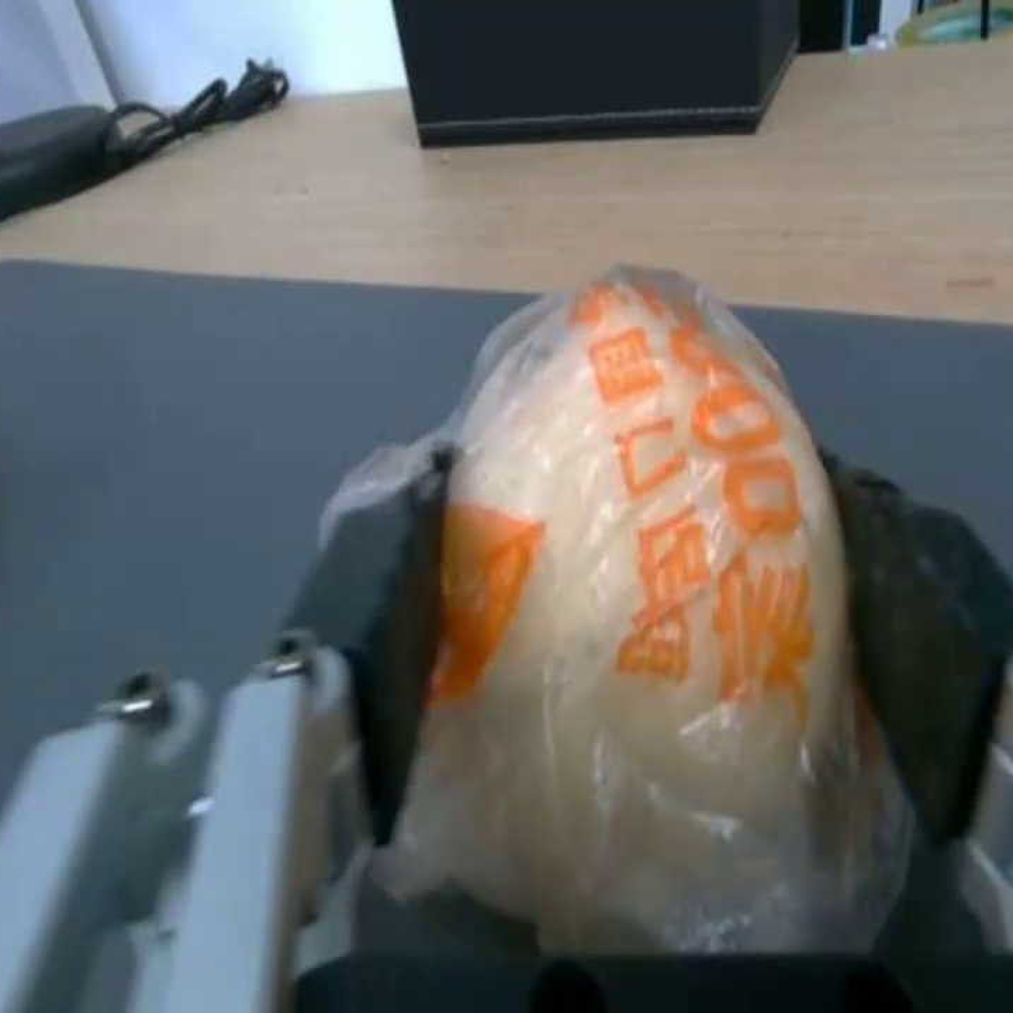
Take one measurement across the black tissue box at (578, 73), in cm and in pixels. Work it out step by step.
Real size ≈ 20.7 cm
Opposite edges: (408, 73), (782, 73)
Size in pixels = 782 − 408 = 374 px
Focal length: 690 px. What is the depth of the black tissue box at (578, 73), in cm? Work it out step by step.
Depth = focal length × real size / size in pixels = 690 × 20.7 / 374 = 38.2 cm
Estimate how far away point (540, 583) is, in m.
0.097
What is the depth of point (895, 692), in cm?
9.5
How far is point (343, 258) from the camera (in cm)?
31.1
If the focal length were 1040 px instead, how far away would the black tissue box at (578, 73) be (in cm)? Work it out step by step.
Depth = focal length × real size / size in pixels = 1040 × 20.7 / 374 = 57.6 cm
